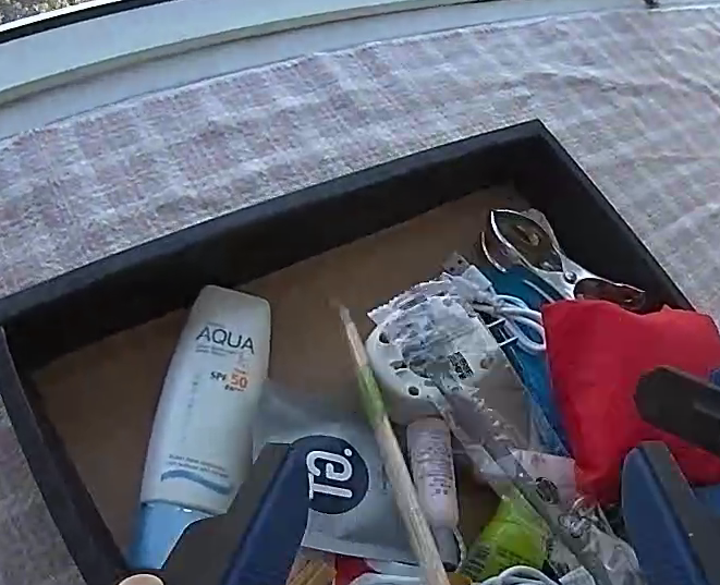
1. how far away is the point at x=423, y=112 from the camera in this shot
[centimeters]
Roughly 46.6 centimeters from the viewpoint.
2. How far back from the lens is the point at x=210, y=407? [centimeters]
Depth: 28.4 centimeters.
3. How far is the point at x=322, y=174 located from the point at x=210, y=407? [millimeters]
It comes to 180 millimeters.
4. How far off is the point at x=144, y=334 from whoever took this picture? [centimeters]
32.3 centimeters from the camera.
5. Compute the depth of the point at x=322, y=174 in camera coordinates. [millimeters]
It's about 410 millimeters away.
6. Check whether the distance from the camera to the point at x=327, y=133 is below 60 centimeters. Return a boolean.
true
